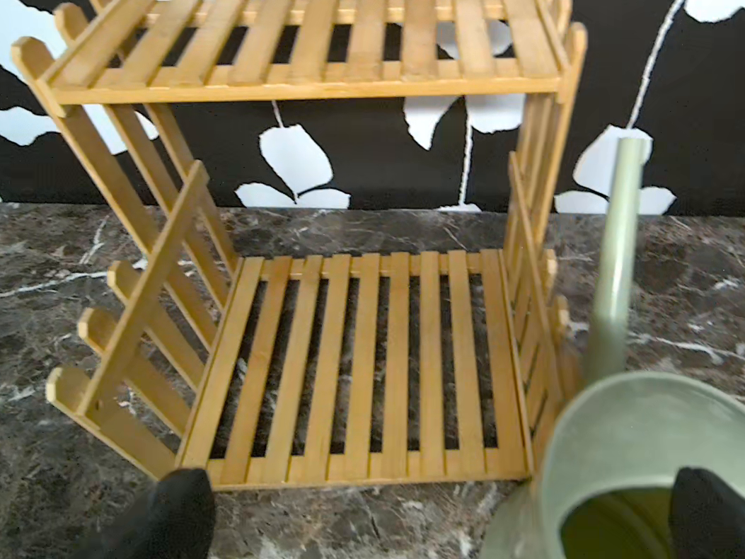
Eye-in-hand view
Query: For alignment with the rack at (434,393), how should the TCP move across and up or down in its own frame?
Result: Left 0.3 cm; down 22.4 cm
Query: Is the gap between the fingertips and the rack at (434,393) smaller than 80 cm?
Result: Yes
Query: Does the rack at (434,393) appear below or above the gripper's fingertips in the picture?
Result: Above
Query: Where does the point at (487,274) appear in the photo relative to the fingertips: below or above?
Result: Above
